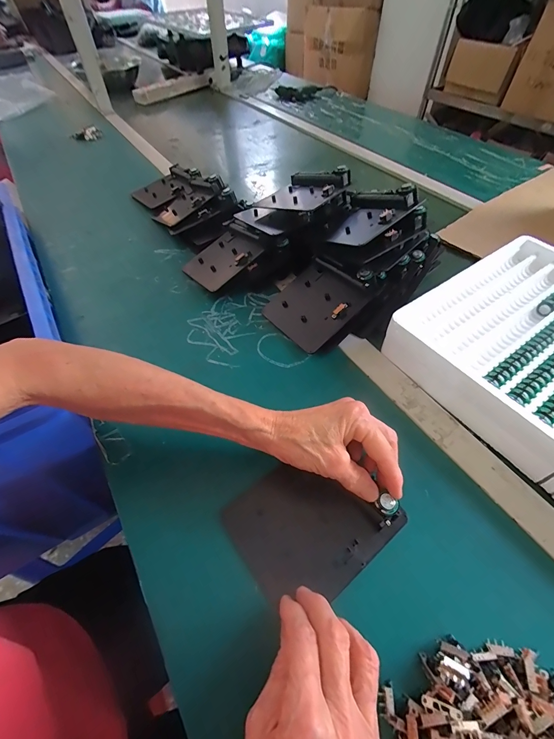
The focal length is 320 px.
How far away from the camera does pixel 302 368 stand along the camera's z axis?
0.396 meters

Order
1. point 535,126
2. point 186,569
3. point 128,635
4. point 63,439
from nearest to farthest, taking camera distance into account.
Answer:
point 186,569
point 63,439
point 128,635
point 535,126

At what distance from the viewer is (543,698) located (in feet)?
0.676

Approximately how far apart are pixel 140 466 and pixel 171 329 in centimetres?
19.3

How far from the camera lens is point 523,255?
0.453 m

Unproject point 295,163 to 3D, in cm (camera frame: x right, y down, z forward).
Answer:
(5.0, -54.2, 84.0)

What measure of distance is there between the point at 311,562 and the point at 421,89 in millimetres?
2460

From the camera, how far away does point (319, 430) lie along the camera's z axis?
0.841 ft

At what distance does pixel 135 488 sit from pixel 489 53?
2.268 meters

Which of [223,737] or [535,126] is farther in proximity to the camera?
[535,126]

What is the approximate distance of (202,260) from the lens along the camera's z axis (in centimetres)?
51.5

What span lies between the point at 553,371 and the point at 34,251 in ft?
2.539

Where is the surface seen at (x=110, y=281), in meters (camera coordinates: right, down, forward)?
(-0.261, -0.139, 0.503)

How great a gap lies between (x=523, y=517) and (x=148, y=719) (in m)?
0.501

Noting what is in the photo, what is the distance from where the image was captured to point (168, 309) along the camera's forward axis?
1.525 ft

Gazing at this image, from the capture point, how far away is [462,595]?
0.266 m

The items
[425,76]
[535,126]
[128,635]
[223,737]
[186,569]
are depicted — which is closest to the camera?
[223,737]

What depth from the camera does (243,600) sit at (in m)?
0.254

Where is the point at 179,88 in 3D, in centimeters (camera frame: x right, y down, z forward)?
(-38.1, -110.3, 125.6)

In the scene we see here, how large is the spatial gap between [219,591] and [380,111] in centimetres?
128.5

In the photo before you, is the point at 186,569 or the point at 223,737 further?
the point at 186,569

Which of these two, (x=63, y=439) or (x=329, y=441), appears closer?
(x=329, y=441)

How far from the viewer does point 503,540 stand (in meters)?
0.277
